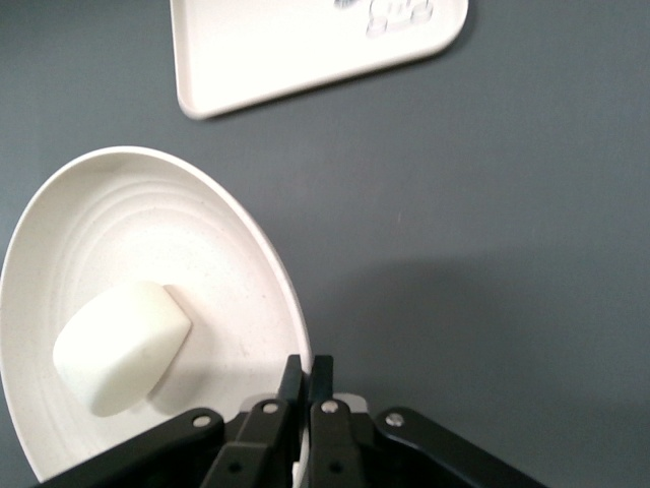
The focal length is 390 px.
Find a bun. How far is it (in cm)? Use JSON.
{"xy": [121, 347], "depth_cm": 16.2}
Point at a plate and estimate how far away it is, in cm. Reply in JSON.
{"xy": [152, 234], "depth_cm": 18.6}
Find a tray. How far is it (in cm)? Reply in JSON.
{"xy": [295, 46], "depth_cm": 38.5}
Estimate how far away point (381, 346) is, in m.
0.35
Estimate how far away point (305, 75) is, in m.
0.38
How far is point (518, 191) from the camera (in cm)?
31.5
